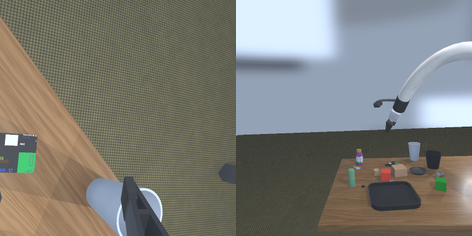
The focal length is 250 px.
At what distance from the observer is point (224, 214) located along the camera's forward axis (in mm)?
1762

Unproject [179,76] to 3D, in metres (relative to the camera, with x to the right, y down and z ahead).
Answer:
(0.355, -0.246, 1.535)

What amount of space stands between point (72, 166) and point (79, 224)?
0.092 meters

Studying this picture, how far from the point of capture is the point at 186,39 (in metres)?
1.566

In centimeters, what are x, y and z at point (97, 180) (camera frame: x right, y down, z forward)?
(-3.3, 9.9, 39.0)

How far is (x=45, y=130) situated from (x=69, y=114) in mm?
45

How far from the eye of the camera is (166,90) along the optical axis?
148.3 cm

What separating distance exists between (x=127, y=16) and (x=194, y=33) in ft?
1.623

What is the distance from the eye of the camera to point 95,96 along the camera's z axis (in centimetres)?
122.8

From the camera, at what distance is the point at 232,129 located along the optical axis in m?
1.802

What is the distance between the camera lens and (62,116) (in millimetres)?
368

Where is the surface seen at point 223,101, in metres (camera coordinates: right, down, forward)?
(0.681, -0.108, 1.749)

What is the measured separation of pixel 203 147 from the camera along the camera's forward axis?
5.418ft

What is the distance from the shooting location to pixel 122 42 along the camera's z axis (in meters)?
1.313

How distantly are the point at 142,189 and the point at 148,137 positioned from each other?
110.0 centimetres

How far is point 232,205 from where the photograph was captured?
180.5cm
